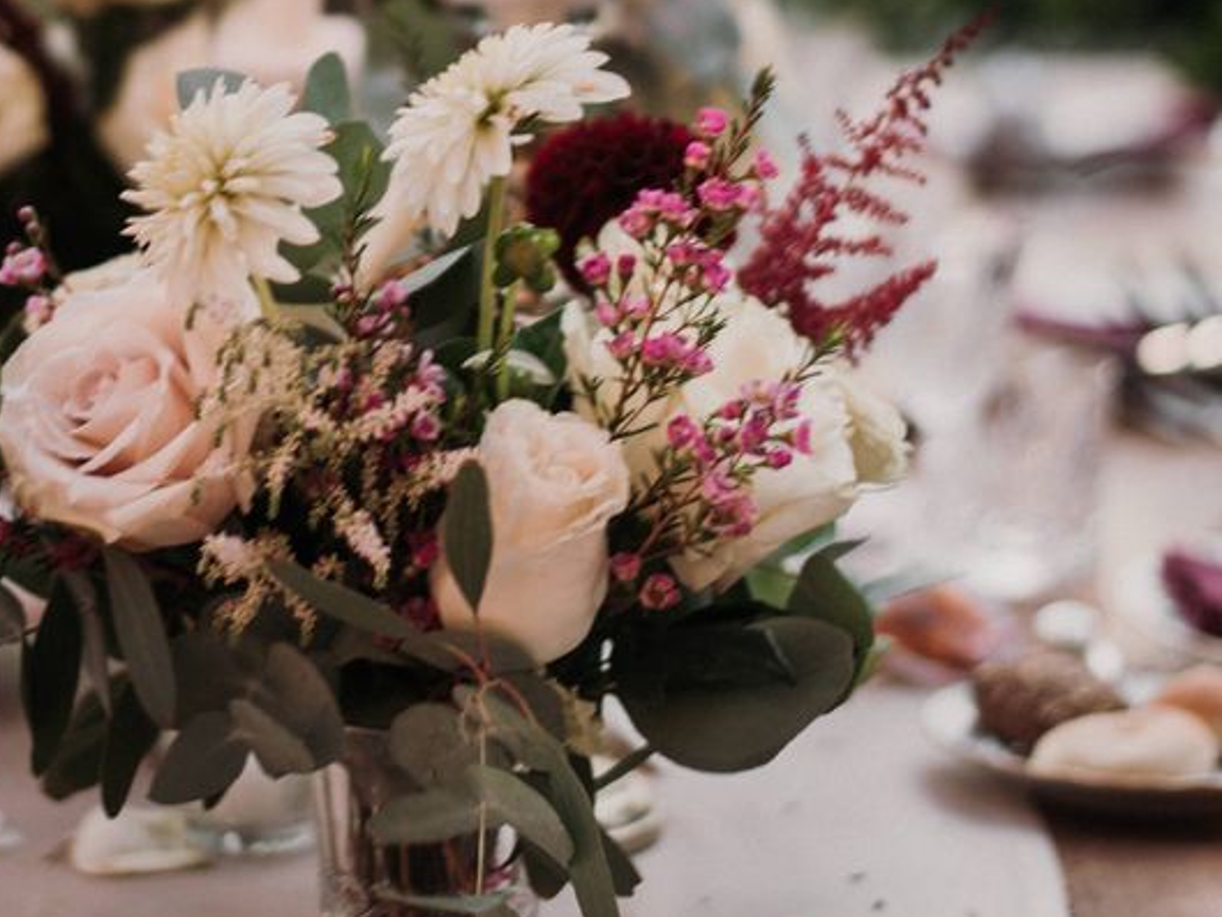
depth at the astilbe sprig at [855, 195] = 99.8 cm
